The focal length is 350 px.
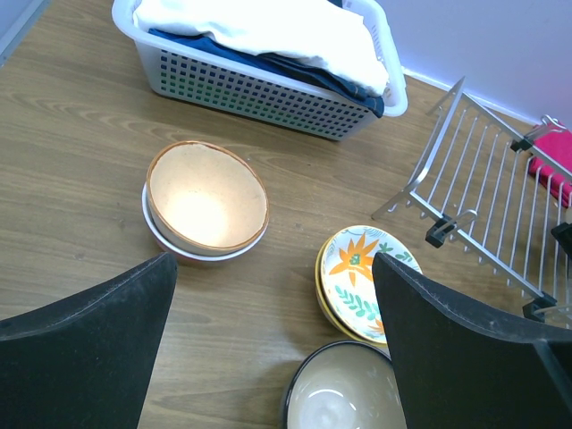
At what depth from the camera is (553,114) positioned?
0.794 m

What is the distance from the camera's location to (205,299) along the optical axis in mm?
342

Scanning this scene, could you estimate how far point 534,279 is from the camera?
1.736 feet

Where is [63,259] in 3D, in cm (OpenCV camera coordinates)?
(-20.4, 3.7, 31.5)

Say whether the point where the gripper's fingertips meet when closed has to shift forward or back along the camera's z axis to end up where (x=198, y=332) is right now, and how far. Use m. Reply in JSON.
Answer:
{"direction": "forward", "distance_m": 0.176}

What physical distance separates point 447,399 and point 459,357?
0.014m

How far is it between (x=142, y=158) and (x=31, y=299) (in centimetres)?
17.7

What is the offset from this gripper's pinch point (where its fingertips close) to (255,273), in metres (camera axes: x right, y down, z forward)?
(-0.029, 0.039, 0.224)

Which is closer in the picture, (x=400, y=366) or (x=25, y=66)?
(x=400, y=366)

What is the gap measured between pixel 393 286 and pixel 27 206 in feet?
1.148

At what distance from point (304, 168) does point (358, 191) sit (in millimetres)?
83

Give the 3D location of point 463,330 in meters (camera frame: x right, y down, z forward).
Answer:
(0.038, 0.024, 0.074)

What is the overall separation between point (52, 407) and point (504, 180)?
28.20 inches

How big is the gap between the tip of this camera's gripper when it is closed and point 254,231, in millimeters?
172

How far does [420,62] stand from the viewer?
69.8 cm

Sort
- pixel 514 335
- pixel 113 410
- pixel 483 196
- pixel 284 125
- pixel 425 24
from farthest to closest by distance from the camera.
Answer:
pixel 425 24 > pixel 483 196 > pixel 284 125 > pixel 113 410 > pixel 514 335

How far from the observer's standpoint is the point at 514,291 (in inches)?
19.65

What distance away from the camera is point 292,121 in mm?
467

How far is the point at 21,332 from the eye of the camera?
6.9 cm

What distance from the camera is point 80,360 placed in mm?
83

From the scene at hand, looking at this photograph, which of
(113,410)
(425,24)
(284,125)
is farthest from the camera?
(425,24)

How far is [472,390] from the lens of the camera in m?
0.071

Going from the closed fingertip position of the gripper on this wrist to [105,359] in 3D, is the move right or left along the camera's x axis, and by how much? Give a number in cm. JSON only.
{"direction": "left", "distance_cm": 4.3}

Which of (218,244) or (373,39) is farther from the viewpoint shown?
(373,39)

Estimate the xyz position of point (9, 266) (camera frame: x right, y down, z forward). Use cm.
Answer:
(-24.0, 4.1, 29.7)

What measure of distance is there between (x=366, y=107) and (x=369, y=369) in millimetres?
269

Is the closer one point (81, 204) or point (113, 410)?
point (113, 410)
